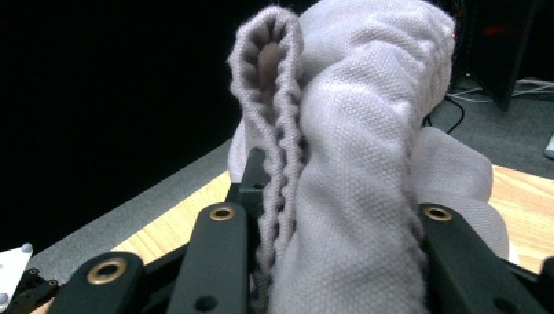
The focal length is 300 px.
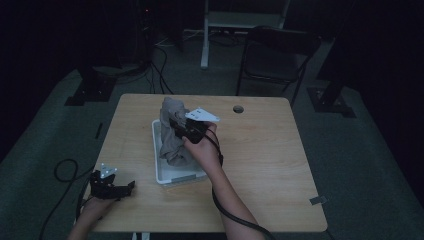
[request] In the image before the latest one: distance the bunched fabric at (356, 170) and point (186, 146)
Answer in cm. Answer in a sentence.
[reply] It comes to 127.1 cm.
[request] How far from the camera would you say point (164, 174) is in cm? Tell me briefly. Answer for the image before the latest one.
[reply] Depth: 125.5 cm.
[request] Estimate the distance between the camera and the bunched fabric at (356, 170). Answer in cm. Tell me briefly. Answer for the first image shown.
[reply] About 5.8 cm from the camera.
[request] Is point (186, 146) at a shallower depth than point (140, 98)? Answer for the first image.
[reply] no
